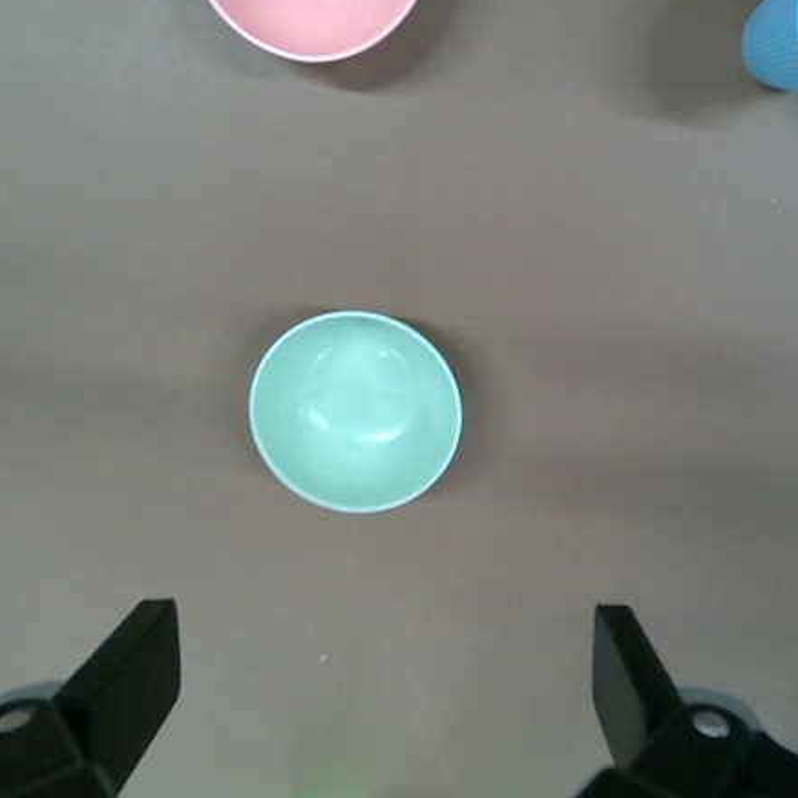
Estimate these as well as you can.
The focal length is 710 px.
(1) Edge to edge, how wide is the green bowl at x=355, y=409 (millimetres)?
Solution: 139 mm
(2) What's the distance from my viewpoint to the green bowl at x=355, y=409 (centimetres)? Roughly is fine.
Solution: 50 cm
